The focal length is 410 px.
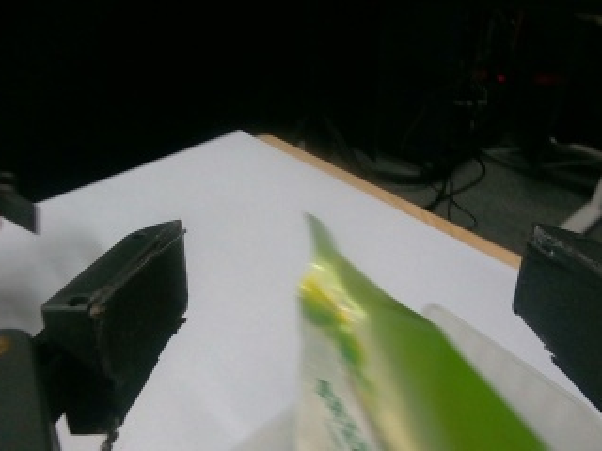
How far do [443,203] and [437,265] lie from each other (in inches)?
50.40

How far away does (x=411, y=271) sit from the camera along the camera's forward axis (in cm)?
43.5

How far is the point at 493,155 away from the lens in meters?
1.950

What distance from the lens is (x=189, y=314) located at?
1.350ft

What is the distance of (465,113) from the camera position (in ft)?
5.877

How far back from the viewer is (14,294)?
1.490ft

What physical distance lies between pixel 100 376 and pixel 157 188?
0.591 meters

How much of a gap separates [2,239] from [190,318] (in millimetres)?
320

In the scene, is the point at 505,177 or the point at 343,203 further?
the point at 505,177

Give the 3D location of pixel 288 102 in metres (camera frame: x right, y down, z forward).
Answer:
(-0.047, -0.479, 1.590)

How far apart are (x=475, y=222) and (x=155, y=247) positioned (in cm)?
159.7

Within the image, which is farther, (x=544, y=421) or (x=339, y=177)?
(x=339, y=177)

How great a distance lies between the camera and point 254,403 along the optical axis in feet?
1.076

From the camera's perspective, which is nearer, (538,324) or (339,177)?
(538,324)

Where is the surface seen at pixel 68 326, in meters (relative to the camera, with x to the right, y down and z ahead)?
(-0.035, 0.015, 0.062)

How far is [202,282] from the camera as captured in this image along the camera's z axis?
0.447m

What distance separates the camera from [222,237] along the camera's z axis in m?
0.512
